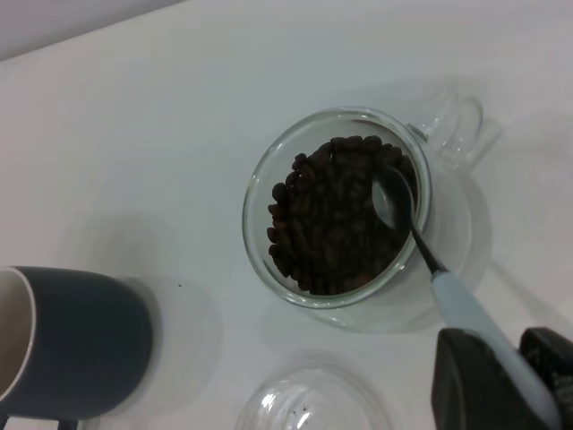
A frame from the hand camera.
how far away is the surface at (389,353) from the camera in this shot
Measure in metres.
Depth: 0.274 metres.
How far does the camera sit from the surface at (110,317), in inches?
12.8 inches or so.
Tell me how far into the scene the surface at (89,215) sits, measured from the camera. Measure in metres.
Estimated at 0.426 metres.
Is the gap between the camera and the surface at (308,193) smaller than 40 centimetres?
Yes
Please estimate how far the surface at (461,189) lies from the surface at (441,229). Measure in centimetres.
2.3 centimetres
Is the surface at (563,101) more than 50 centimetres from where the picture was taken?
No
